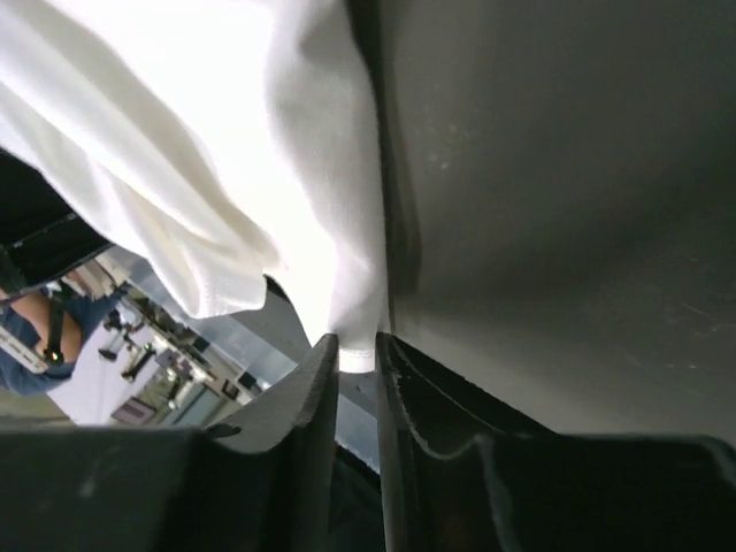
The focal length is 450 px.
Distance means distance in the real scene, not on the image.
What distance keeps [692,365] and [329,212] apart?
0.077 m

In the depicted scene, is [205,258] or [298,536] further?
[205,258]

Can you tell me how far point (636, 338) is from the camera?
8.8 centimetres

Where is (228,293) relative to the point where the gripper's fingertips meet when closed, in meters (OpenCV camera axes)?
(-0.045, -0.015, 0.008)

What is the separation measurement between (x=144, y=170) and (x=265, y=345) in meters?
0.274

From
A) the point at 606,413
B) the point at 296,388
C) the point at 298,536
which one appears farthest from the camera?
the point at 606,413

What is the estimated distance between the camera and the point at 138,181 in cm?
12.6

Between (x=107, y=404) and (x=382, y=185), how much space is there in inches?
158.03

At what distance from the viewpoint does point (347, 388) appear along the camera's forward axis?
0.297 metres

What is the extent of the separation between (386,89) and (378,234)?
0.038 meters

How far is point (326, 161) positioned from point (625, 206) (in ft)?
0.172

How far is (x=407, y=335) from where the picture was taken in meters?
0.169

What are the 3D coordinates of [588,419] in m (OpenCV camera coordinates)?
(0.063, 0.040, 0.129)

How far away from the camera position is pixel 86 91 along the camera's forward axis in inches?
4.28

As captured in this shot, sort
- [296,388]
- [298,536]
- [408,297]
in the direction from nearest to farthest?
[298,536]
[296,388]
[408,297]

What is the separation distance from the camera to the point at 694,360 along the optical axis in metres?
0.082

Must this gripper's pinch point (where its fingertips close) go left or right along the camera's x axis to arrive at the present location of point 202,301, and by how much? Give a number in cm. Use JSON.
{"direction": "left", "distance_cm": 5.4}

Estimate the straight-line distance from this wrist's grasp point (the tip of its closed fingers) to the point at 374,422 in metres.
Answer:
0.203

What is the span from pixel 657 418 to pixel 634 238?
0.059 metres

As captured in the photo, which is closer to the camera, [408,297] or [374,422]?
[408,297]

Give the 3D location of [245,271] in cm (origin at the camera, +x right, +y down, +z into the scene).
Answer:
(-4.2, -0.3, 15.4)

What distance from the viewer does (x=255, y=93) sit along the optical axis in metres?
0.083

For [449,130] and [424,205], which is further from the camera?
[424,205]

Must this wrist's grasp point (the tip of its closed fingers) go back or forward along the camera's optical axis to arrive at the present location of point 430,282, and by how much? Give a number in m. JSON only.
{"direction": "back", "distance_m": 0.025}

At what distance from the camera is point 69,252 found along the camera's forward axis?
21.9cm

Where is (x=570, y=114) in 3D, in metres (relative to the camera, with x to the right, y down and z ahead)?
(0.027, -0.022, 0.060)

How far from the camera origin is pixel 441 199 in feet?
0.305
